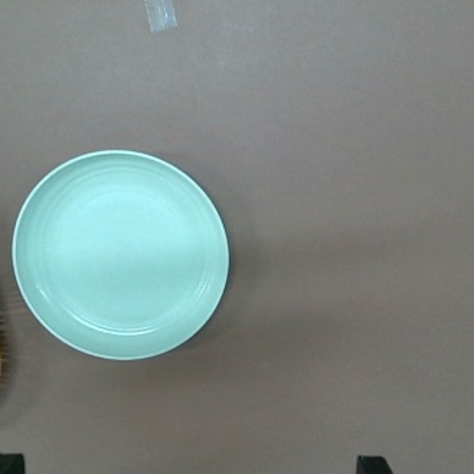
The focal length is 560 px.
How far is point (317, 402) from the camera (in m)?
0.576
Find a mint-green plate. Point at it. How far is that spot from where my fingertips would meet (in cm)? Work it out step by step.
Where the fingertips would meet: pixel (192, 468), depth ≈ 16.4 cm
Mint-green plate: pixel (118, 242), depth ≈ 53.1 cm
Ahead = object depth − fingertip depth = 53.1 − 16.4 = 36.7 cm
Right of the fingertips ≈ -9.3 cm
Down from the fingertips ≈ -7.6 cm
Total distance = √(ahead² + right² + down²) = √(36.7² + (-9.3)² + (-7.6)²) = 38.6 cm
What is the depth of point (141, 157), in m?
0.494
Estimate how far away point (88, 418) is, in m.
0.575
